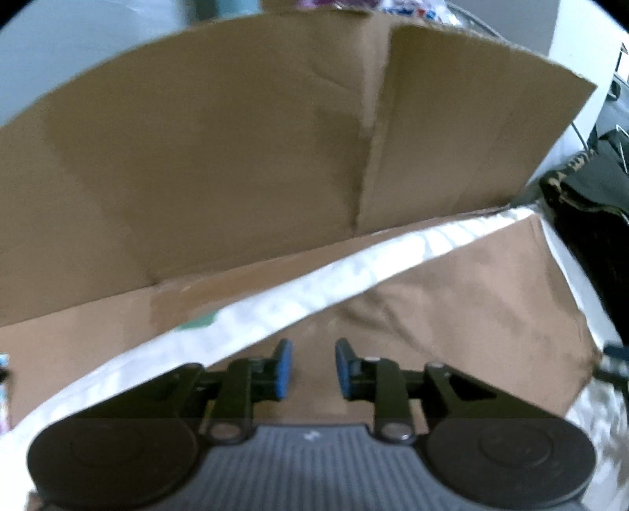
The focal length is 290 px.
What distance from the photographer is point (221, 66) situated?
0.400ft

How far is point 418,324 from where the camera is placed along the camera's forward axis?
0.225 m

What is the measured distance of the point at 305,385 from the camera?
205mm

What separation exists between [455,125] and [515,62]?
72mm

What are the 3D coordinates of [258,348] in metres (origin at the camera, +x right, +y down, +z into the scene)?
(-0.042, 0.062, 0.217)

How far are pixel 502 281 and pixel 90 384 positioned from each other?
1.335 feet

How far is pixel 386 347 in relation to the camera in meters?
0.217

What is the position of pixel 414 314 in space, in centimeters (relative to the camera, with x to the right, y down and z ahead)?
(8.3, 3.8, 22.7)

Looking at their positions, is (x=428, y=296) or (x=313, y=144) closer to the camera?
(x=313, y=144)

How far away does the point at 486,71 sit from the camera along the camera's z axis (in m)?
0.129

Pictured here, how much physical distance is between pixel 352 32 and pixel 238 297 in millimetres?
228

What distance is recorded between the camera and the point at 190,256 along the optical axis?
9.60 inches

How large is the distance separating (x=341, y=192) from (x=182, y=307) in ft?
0.582

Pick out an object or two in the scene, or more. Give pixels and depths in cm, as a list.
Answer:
- cardboard wall (220, 157): 17.4 cm

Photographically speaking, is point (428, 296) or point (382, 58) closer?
point (382, 58)

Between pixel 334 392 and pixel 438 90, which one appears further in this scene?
pixel 334 392

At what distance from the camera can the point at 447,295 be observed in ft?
0.777

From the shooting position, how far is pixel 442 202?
270 mm
